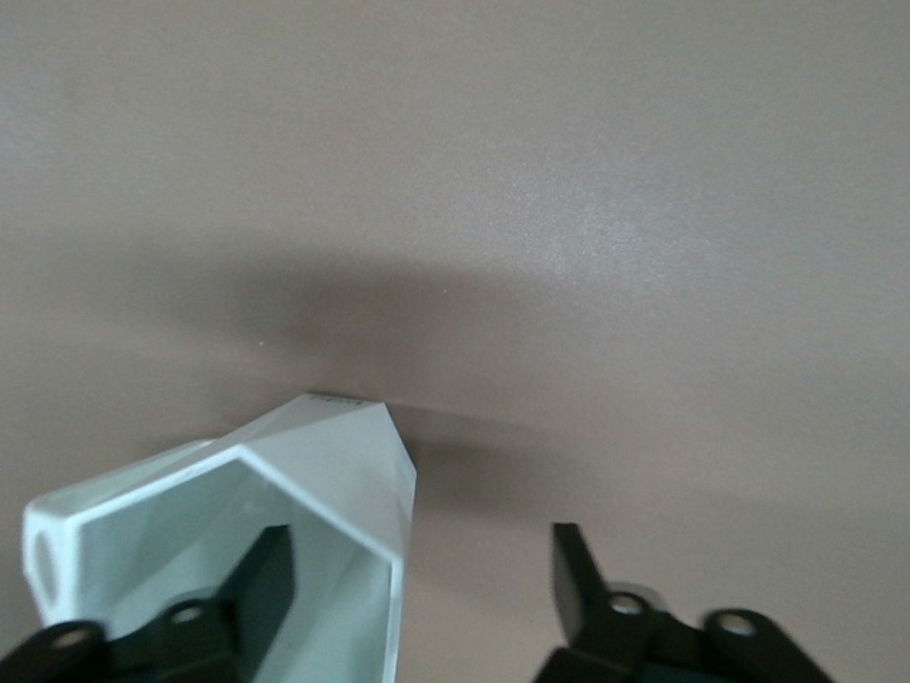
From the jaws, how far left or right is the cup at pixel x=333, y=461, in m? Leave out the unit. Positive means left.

+0.022

